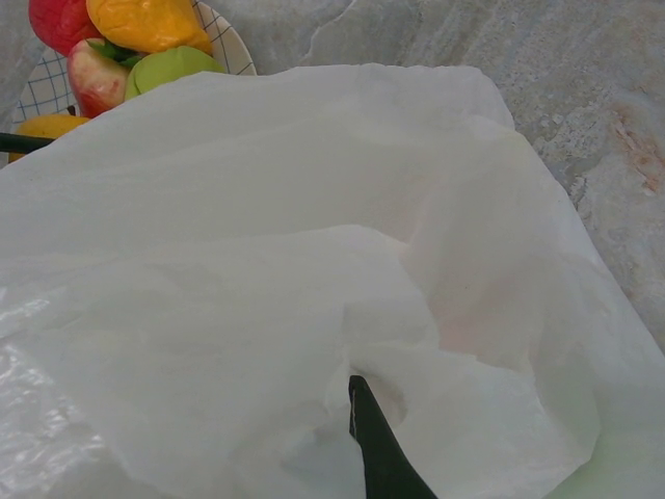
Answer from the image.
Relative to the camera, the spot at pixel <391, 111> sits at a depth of 7.7 in.
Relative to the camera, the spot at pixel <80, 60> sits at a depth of 11.2 in.
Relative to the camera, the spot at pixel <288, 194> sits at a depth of 7.2 in.
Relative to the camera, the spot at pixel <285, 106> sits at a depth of 7.5 in.
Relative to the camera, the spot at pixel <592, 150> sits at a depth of 9.5 in.
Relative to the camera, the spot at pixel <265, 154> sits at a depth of 7.3 in.
